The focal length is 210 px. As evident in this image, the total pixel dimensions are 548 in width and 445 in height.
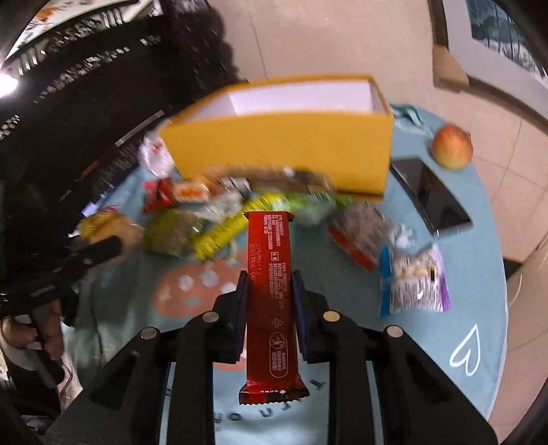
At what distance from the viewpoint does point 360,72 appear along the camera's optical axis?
399mm

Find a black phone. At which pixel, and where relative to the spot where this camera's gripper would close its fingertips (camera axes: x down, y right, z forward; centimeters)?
(432, 198), offset (-7.0, 20.7, 8.5)

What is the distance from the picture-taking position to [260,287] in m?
0.111

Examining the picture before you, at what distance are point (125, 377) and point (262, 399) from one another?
62 millimetres

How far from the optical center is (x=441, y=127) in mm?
233

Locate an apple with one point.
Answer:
(452, 147)

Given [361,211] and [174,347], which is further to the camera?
[361,211]

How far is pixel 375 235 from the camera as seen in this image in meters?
0.186

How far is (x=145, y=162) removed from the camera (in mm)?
391

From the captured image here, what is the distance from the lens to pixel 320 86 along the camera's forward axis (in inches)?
13.27

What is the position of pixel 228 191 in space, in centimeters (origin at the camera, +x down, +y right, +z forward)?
(-4.3, -5.6, 27.2)

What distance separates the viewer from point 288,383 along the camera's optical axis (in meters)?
0.080

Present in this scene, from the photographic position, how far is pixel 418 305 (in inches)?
5.38

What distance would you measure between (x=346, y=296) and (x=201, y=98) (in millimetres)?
668

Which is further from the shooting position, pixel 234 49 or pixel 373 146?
pixel 234 49

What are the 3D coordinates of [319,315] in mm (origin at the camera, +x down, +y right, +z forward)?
(36, 19, 78)

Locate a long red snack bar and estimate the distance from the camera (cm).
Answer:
(271,291), 11.0 cm

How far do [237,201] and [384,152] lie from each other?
7.16 inches

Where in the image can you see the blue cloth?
[462,274]

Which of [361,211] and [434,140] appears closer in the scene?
[361,211]

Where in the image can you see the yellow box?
(284,150)

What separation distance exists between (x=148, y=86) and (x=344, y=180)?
21.50 inches
